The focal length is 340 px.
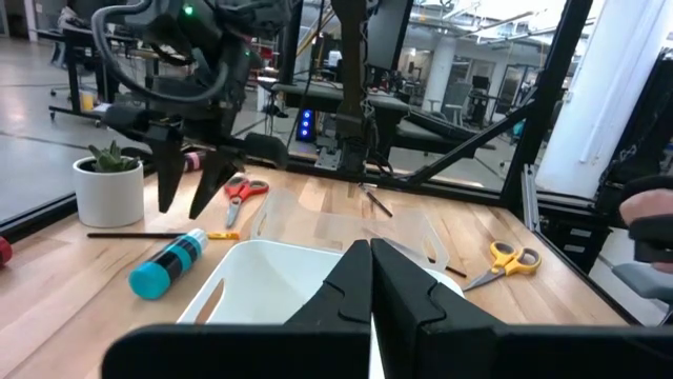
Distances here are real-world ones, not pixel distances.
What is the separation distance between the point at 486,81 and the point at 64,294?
4.40 metres

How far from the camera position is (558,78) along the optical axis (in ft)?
2.16

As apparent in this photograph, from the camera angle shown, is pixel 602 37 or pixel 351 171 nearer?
pixel 351 171

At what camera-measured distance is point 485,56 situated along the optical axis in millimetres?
3939

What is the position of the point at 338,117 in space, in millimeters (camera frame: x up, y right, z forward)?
(155, -3, 695)

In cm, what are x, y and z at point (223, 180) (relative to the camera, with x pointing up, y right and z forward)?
(1.4, -12.8, 37.6)

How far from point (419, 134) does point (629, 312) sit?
2.630ft

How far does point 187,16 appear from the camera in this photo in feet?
1.00

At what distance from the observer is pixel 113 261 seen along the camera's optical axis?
371 mm

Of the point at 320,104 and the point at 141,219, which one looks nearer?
the point at 141,219

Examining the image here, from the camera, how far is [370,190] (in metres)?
0.73

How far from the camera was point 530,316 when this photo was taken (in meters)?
0.40

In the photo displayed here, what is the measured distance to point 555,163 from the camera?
346.7 centimetres

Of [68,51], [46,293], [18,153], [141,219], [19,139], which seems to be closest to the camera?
[46,293]

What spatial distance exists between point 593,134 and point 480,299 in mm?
3688

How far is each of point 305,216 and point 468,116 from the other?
12.958 ft

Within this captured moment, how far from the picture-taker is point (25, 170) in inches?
99.19
